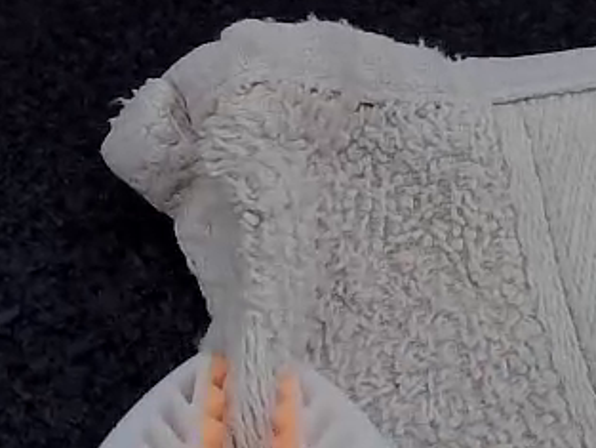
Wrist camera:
Tell me how far into the scene the towel seen at column 412, row 224 sits, measured from the camera.
[A] 5 inches [B] 3 inches
=> [A]
Depth check: is the point at column 431, row 14 in front of the point at column 120, row 370 from the camera's point of view?
[A] Yes [B] No
=> [B]
Estimate the camera's range to the point at column 515, row 107.
[A] 3 inches [B] 6 inches
=> [B]
depth from camera for the point at column 147, row 187
[A] 11 inches [B] 5 inches
=> [B]
If I'm looking through this camera, how far away is the point at column 84, row 225?
[A] 8 inches [B] 5 inches [C] 2 inches [D] 3 inches
=> [B]
Measure how far the point at column 147, row 187 and the point at column 431, row 14 are from each other.
[A] 6 inches [B] 3 inches [C] 2 inches [D] 10 inches
=> [C]
Given 2 inches, is the point at column 130, row 285 nearer the camera than that?
[A] No [B] Yes
=> [A]
